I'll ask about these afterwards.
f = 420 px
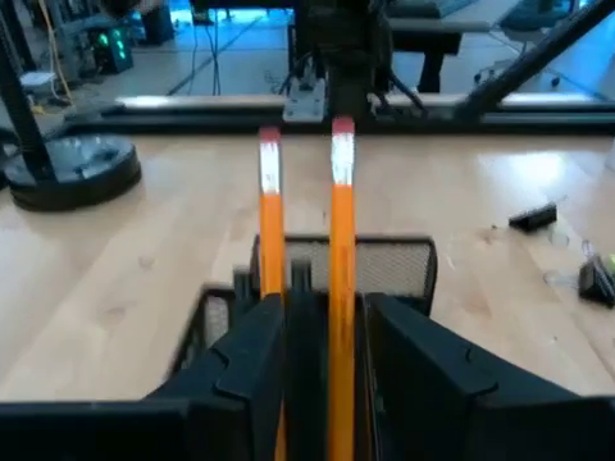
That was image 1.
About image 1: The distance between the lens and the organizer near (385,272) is twenty-five centimetres.
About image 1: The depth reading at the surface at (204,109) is fifty-seven centimetres.
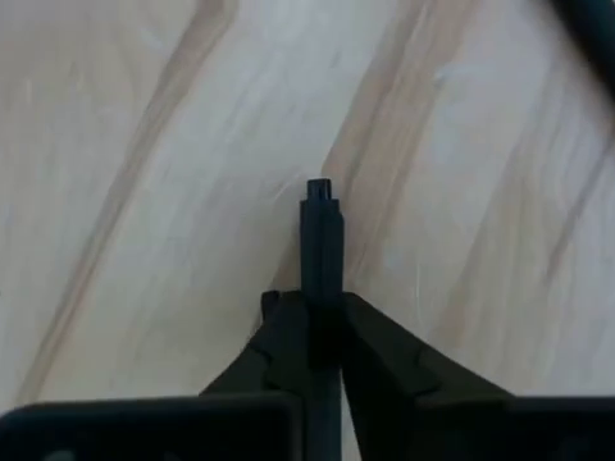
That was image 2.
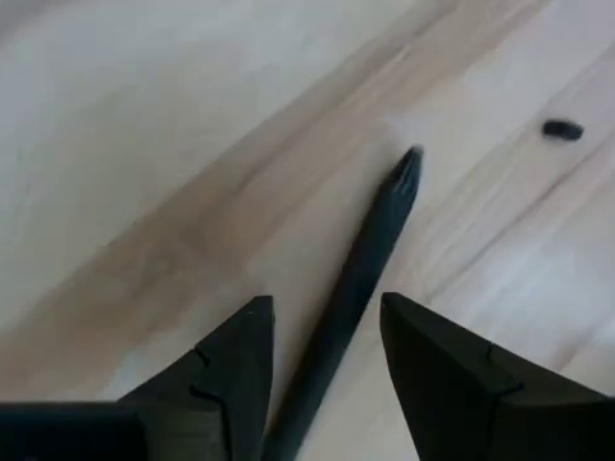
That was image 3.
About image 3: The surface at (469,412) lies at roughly six centimetres from the camera.
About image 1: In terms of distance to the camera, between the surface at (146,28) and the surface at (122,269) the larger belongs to the surface at (146,28).
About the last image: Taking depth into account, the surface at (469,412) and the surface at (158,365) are six centimetres apart.
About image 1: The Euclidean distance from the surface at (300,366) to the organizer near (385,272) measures fourteen centimetres.
